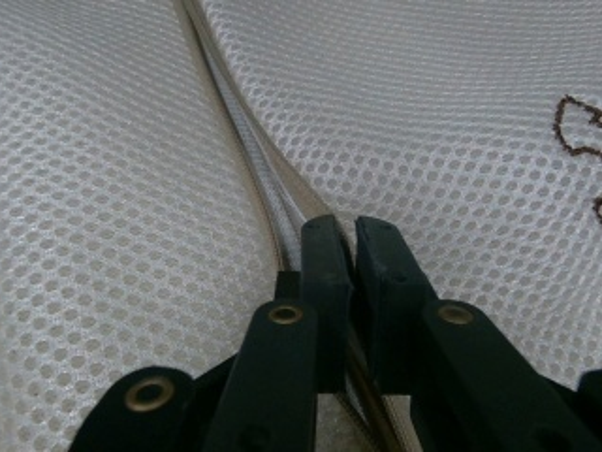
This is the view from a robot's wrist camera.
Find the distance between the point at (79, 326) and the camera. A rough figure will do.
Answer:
9 centimetres
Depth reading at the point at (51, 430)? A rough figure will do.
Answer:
8 centimetres
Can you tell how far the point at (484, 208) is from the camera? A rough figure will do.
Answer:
11 centimetres
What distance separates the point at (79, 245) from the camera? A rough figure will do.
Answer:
10 centimetres
